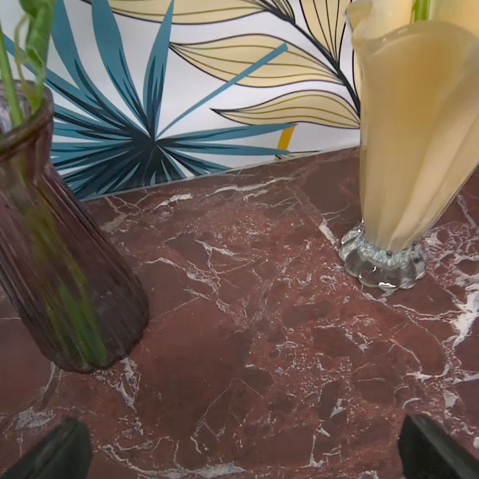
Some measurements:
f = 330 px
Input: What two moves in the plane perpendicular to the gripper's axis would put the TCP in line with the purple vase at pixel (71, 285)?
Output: 13.0 cm left, 4.9 cm down
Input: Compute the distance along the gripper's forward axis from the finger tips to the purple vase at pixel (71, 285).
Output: approx. 14.5 cm
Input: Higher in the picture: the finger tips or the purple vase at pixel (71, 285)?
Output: the purple vase at pixel (71, 285)
